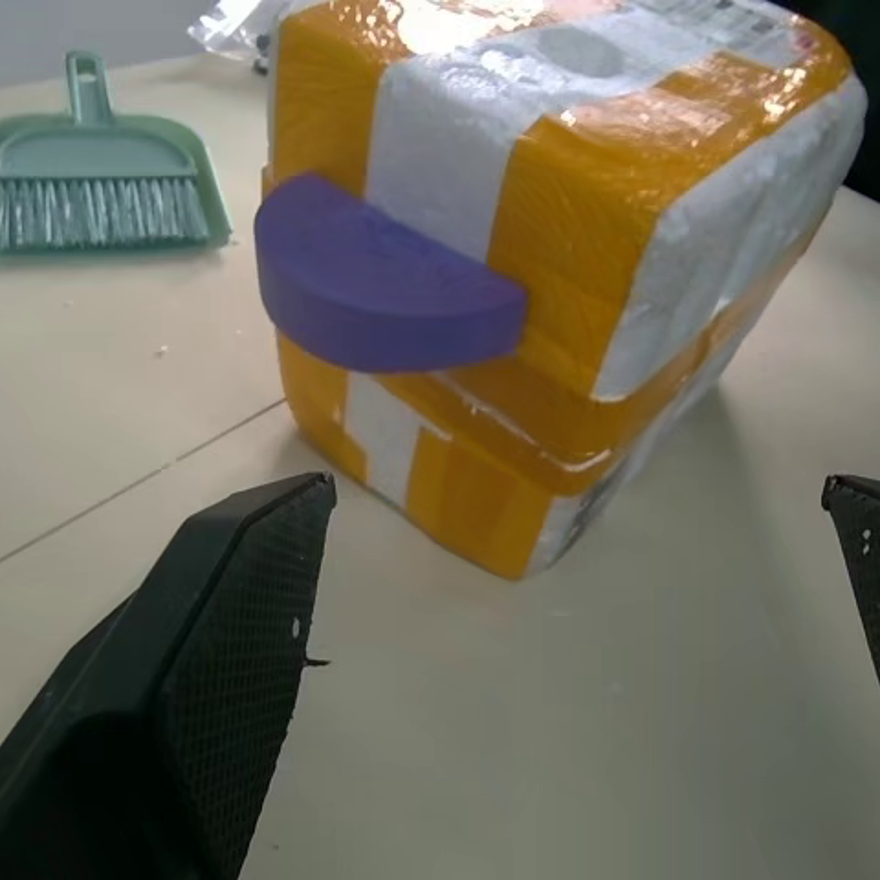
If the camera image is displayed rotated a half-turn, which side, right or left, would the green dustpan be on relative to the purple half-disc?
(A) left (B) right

(B) right

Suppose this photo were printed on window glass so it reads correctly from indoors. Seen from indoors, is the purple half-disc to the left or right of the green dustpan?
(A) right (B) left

(A) right

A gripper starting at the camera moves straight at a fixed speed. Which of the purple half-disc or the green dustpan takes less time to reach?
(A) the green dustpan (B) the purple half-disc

(B) the purple half-disc

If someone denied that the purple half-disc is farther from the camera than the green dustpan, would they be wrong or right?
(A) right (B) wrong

(A) right

